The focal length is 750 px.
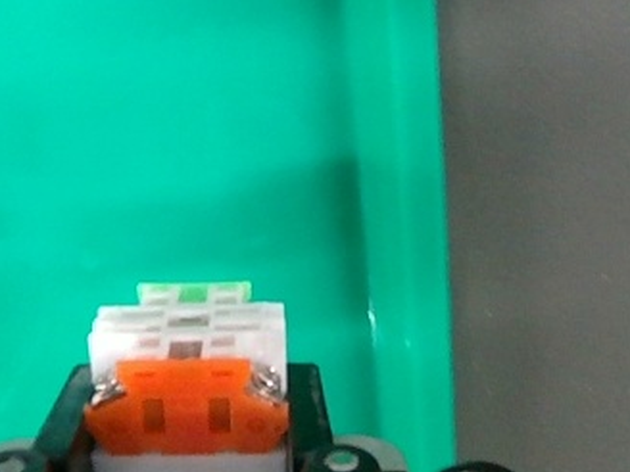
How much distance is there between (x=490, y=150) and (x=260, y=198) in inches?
3.41

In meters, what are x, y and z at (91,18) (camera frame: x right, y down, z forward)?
(-0.076, -0.074, 0.242)

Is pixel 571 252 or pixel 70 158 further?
pixel 571 252

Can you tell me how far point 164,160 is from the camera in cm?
26.8

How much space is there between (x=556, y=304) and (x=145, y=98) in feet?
0.597

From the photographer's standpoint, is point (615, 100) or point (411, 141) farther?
point (615, 100)

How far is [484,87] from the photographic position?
10.53 inches

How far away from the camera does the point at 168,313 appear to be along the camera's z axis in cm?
14.3

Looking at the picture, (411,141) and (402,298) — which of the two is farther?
(402,298)

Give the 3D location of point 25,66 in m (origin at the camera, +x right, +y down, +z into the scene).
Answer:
(-0.101, -0.059, 0.247)

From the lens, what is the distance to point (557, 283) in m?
0.308

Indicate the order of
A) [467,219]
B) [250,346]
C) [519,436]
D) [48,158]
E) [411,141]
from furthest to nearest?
[519,436]
[467,219]
[48,158]
[411,141]
[250,346]

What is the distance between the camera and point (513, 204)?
290 mm

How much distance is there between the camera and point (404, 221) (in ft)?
0.840

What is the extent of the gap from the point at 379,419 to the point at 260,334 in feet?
0.669

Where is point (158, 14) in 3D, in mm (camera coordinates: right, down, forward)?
(-53, -75, 243)

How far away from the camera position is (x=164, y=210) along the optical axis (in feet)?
0.909

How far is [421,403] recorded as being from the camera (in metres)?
0.293

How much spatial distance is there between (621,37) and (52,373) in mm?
254

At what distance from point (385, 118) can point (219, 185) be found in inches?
2.68

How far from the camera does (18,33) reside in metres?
0.242

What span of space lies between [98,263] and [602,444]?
232mm

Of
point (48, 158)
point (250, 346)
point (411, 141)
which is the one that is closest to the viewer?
point (250, 346)
